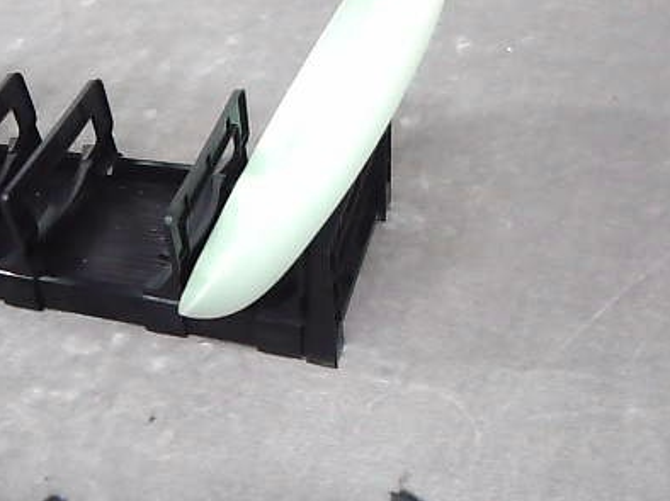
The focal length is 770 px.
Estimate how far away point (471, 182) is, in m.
0.43
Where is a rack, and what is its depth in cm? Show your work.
Pixel: (31, 223)
Edges: (48, 307), (90, 82)
Span in the image = √((90 - 48)² + (307 - 82)²) = 229 px
Real span ≈ 12.4 cm
Distance = focal length × real span / span in the image = 770 × 12.4 / 229 = 41.7 cm
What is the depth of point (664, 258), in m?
0.38
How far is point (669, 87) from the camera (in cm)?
45.9
